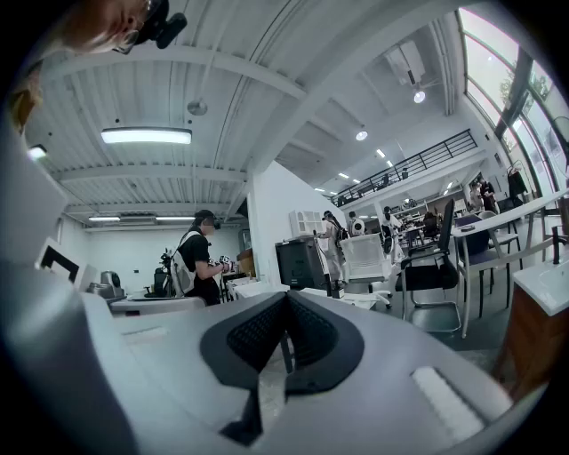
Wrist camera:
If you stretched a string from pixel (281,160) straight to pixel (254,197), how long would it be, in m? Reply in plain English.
I get 4.93 meters.
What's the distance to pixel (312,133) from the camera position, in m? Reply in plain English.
Somewhere near 4.83 meters.
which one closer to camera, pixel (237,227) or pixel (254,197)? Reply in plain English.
Pretty sure it's pixel (254,197).
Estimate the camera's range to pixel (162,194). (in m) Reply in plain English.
I'd say 2.53 meters.
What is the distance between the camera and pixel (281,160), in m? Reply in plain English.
6.19 meters.
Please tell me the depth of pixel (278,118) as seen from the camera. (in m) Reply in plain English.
Approximately 1.41 meters.
